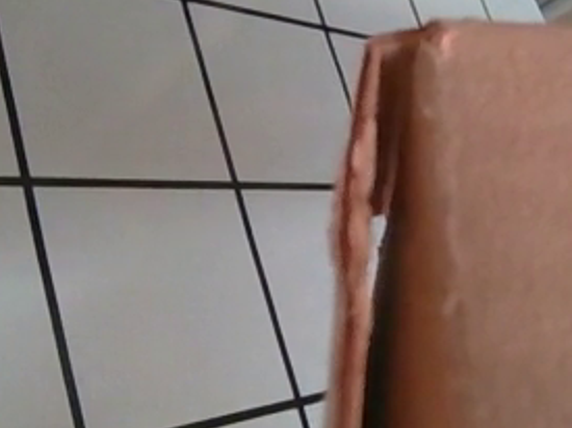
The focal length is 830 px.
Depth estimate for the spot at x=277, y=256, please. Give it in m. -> 0.372
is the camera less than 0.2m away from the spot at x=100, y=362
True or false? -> False
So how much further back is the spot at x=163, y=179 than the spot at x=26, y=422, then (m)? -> 0.079
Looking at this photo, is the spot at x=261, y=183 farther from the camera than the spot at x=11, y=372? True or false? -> True
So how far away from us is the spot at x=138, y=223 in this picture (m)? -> 0.331
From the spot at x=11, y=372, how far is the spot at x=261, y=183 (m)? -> 0.152
